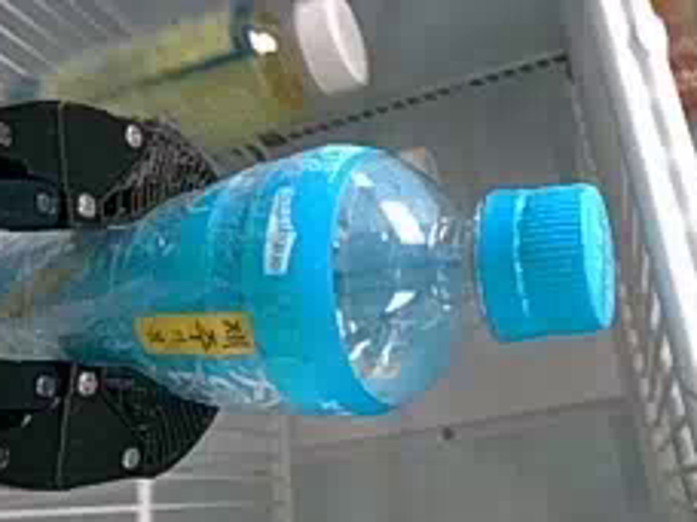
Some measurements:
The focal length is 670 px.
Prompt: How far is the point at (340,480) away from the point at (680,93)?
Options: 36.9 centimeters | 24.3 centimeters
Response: 36.9 centimeters

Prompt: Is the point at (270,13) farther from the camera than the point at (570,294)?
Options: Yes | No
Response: Yes

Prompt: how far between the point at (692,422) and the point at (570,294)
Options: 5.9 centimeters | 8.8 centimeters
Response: 5.9 centimeters

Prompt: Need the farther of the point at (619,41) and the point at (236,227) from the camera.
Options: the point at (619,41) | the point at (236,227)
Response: the point at (619,41)

